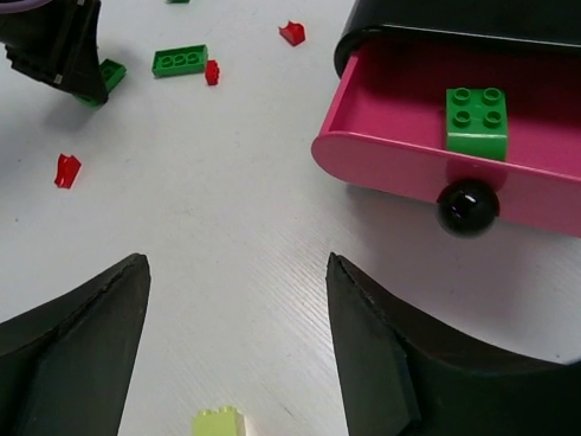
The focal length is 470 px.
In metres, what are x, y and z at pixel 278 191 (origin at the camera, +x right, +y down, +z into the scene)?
(-0.012, -0.025, 0.443)

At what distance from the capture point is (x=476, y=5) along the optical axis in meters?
0.27

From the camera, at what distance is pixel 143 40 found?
1.886ft

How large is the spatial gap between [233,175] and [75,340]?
37.7 cm

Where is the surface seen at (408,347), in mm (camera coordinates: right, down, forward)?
(20, 22, 80)

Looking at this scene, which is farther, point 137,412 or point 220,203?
point 220,203

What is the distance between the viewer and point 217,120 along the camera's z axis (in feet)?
1.62

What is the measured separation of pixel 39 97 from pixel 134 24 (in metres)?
0.15

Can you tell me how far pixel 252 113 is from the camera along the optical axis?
19.38 inches

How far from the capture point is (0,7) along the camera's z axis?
0.37m

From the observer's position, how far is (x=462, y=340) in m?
0.09

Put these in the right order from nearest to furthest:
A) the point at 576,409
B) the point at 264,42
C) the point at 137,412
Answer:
the point at 576,409, the point at 137,412, the point at 264,42

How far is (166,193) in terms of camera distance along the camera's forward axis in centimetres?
46.1

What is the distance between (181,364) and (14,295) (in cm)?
19.1

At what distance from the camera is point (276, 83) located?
1.663 feet

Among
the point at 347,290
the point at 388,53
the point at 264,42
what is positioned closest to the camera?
the point at 347,290

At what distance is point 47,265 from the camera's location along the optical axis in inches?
17.39

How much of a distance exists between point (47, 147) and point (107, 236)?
0.16m

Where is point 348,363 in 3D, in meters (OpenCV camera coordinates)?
(0.015, 0.037, 0.121)

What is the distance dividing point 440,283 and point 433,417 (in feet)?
1.09

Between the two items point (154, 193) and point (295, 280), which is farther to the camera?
point (154, 193)

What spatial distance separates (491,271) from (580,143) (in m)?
0.14

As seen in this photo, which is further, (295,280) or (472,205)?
(295,280)
